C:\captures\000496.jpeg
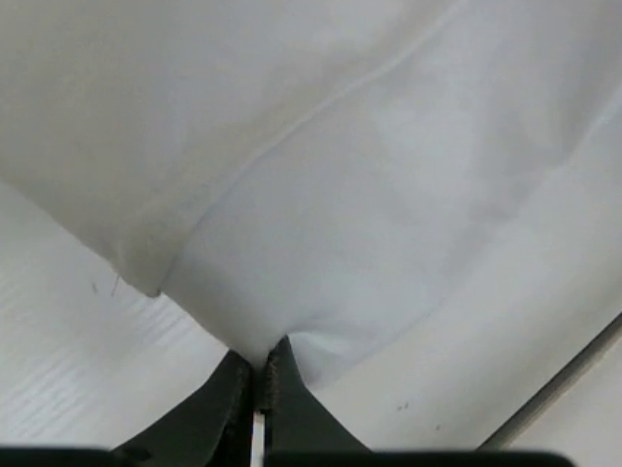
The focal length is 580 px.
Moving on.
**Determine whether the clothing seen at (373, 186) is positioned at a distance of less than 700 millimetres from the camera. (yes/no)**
yes

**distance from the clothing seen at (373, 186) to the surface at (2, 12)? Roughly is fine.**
About 183 millimetres.

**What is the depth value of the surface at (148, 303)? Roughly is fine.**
Roughly 265 millimetres.

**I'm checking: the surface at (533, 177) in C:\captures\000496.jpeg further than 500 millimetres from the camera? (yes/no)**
no

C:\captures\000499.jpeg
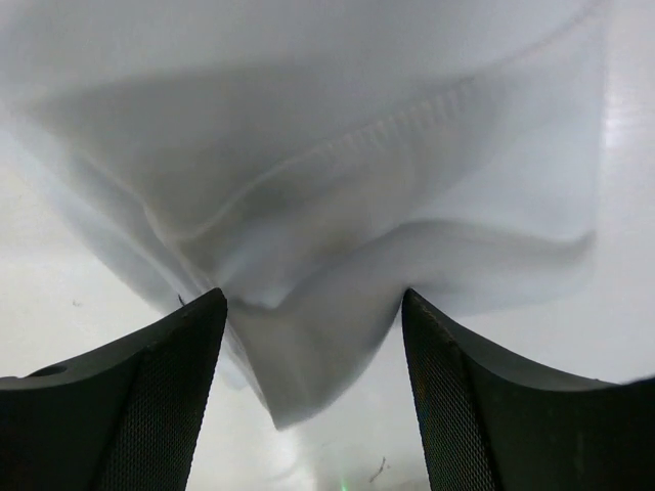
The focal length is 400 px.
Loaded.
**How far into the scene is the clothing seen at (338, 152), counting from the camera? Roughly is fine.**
I'd estimate 140 millimetres.

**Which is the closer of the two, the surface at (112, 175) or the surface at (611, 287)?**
The surface at (112, 175) is nearer.

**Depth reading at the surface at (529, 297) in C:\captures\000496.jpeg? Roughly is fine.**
It's 396 millimetres away.

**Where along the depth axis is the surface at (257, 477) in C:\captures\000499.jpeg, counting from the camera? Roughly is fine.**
Around 298 millimetres.

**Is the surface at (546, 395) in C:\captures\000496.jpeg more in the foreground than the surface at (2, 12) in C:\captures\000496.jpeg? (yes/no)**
no

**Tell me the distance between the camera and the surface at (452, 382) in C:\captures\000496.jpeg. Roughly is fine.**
380 millimetres or so.

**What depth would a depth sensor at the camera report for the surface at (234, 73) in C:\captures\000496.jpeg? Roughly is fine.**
Approximately 259 millimetres.

